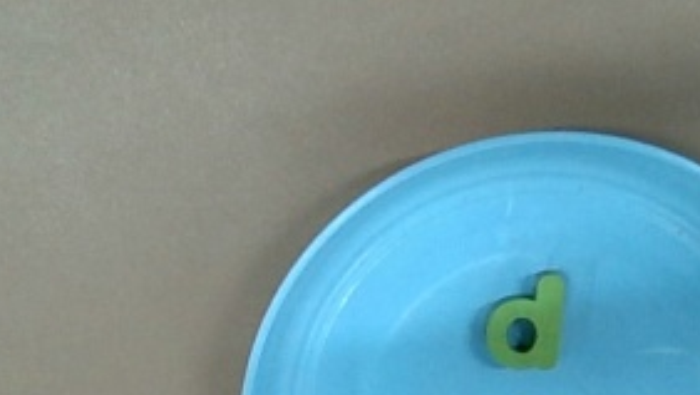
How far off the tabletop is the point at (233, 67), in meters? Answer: 0.000
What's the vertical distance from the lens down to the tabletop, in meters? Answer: 0.323
